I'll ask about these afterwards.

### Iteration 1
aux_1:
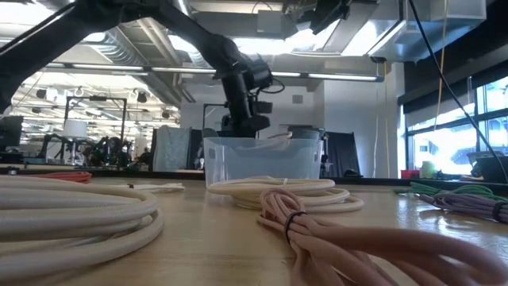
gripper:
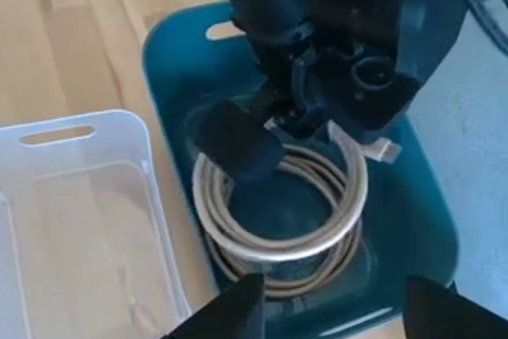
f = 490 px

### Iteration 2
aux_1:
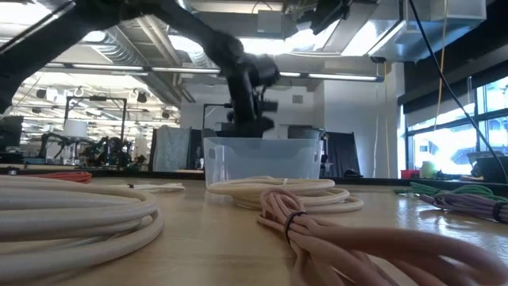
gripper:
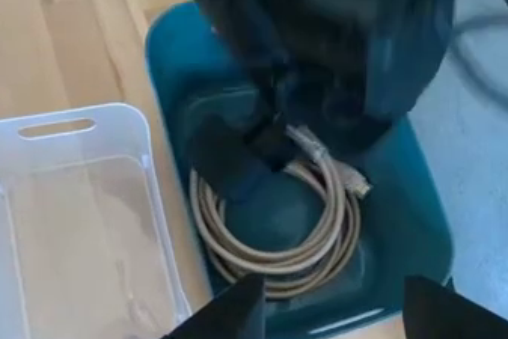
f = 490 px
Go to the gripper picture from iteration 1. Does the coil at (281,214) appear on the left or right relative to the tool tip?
left
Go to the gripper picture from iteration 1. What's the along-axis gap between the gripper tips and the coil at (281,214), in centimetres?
34.3
